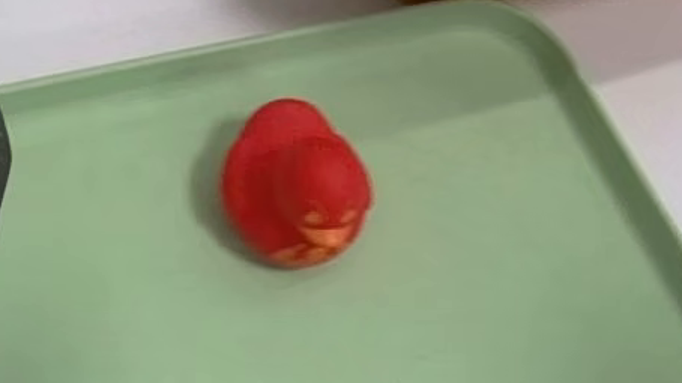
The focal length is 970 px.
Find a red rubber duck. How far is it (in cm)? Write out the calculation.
Position in the image: (296, 189)
Edge pixels: (241, 130), (345, 247)
Apparent size = sqrt((345 - 241)^2 + (247 - 130)^2) = 157 px
Physical size ≈ 4.7 cm
Distance = focal length * physical size / apparent size = 970 * 4.7 / 157 = 29.0 cm
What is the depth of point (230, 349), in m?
0.28
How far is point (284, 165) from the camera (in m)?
0.28
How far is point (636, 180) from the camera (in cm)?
34.0
